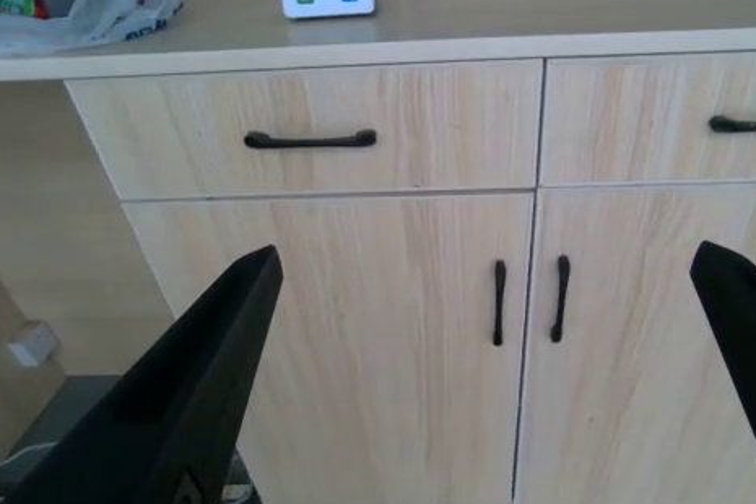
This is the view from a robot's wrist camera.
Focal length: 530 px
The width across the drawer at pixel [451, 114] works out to 11.5 centimeters.
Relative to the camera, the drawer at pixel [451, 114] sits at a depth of 48.3 centimeters.
